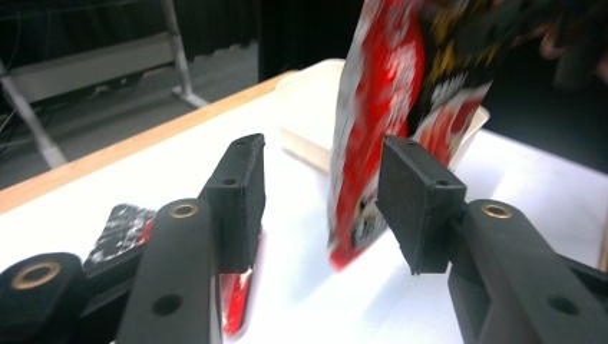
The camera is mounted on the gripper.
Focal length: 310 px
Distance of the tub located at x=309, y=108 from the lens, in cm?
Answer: The tub located at x=309, y=108 sits about 46.2 centimeters away.
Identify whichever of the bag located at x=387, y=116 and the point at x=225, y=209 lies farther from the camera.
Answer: The bag located at x=387, y=116 is deeper.
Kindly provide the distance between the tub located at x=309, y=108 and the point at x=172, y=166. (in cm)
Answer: Roughly 20.8 centimeters in a straight line.
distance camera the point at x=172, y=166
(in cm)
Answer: Depth: 41.2 centimeters.
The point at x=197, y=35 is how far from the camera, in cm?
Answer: The depth is 223.4 centimeters.
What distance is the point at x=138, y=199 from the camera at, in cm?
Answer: Close to 36.2 centimeters.
